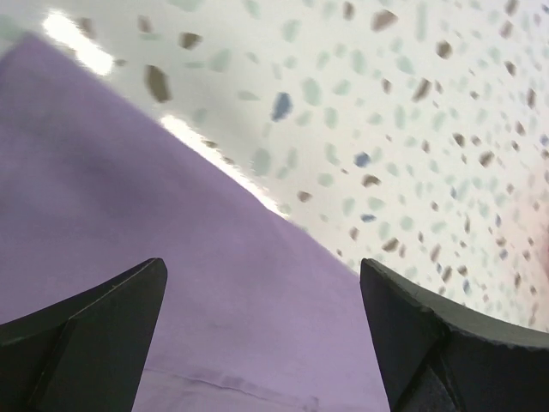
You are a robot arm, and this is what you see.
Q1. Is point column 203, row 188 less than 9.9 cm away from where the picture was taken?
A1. no

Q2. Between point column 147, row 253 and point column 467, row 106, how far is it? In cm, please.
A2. Estimated: 33.4 cm.

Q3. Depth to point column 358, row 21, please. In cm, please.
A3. I'd say 25.5 cm.

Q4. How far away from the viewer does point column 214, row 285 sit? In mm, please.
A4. I'd estimate 242 mm.

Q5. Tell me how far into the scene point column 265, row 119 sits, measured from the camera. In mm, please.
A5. 234 mm from the camera.

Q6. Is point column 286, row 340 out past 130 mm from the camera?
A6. yes

